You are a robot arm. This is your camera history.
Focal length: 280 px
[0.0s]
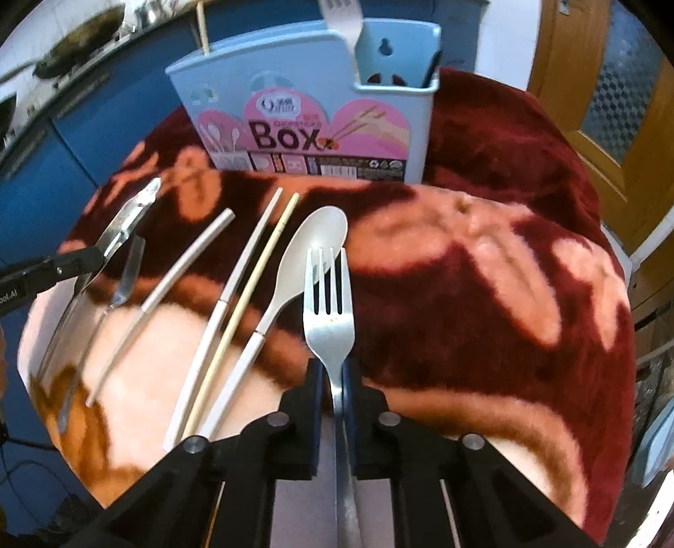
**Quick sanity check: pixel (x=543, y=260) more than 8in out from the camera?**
No.

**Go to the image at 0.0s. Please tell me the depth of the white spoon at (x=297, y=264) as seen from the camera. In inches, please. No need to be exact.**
6in.

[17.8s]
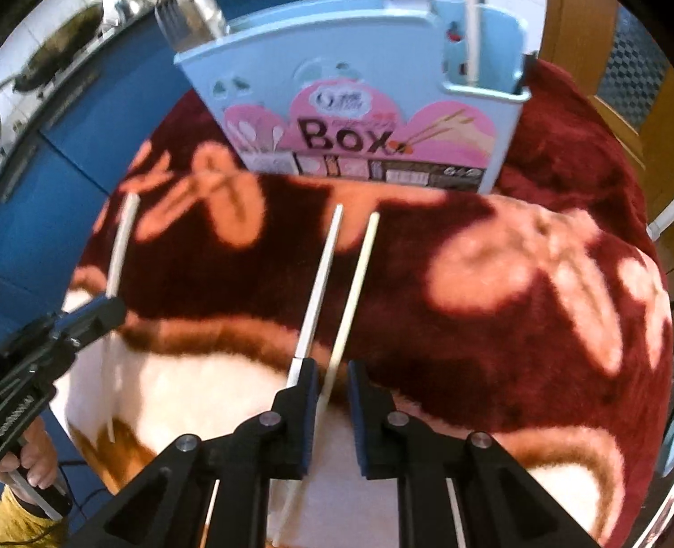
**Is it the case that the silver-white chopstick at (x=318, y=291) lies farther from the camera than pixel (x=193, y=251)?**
No.

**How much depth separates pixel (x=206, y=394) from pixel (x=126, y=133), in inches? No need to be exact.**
11in.

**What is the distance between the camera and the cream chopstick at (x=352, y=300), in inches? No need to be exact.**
5in.

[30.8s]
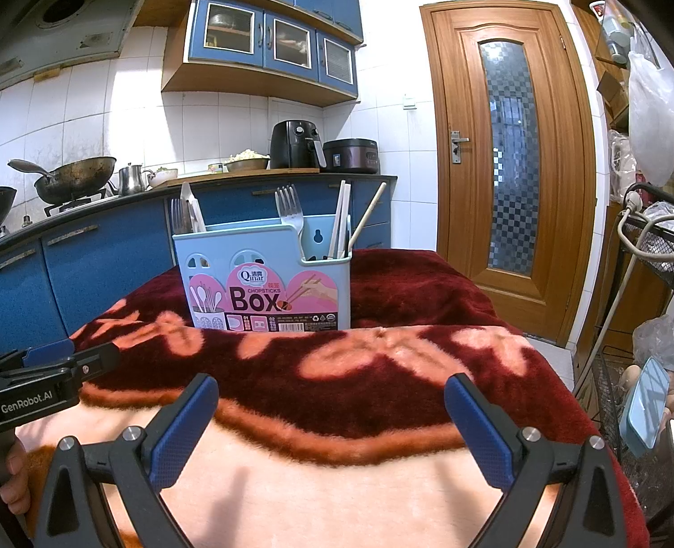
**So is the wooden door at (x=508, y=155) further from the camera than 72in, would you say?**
No.

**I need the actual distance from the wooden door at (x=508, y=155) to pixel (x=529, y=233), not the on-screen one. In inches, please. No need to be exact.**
16in.

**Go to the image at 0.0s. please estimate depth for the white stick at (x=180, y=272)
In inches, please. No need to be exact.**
6in.

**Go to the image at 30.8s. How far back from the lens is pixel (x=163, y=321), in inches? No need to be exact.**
13in.

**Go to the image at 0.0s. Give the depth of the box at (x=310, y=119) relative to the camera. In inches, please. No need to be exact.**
6in.

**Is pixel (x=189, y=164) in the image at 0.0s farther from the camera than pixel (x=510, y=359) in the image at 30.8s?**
Yes.

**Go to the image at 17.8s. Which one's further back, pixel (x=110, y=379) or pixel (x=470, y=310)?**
Pixel (x=110, y=379).

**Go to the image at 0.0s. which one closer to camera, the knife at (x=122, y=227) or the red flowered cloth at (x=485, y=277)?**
The red flowered cloth.

